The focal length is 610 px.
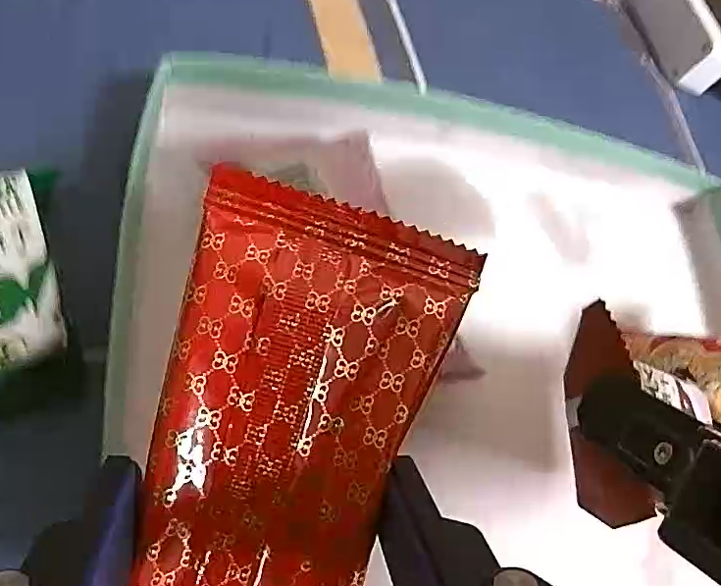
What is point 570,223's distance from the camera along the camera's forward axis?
266mm

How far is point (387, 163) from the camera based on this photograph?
23.9 cm

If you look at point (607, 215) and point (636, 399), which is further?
point (607, 215)

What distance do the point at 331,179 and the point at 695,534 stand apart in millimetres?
143

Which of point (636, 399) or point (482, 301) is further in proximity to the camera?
point (482, 301)

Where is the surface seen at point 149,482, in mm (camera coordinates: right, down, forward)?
(-39, 35, 103)

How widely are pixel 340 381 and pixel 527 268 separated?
15.4 centimetres

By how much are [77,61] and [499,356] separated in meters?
0.205

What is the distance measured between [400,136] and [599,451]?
0.481 ft

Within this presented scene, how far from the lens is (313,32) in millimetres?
260

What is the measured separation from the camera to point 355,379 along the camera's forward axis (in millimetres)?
114

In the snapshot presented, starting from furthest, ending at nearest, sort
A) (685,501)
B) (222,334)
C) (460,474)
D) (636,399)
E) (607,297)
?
1. (607,297)
2. (460,474)
3. (636,399)
4. (222,334)
5. (685,501)

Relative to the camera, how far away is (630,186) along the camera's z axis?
28.3 cm

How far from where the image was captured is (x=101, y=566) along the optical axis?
0.254 ft

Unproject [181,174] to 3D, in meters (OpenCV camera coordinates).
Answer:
(-0.062, -0.042, 0.203)

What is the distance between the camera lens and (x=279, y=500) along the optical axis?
0.107 m

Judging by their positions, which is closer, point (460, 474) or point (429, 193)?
point (460, 474)

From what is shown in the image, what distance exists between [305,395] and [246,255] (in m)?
0.029

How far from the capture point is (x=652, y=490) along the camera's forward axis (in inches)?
5.28

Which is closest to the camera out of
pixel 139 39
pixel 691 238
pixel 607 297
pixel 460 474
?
pixel 460 474

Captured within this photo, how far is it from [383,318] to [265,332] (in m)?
0.023

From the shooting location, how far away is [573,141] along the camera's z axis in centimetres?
25.4

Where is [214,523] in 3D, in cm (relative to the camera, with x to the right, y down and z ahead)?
(-2.6, 4.3, 10.4)
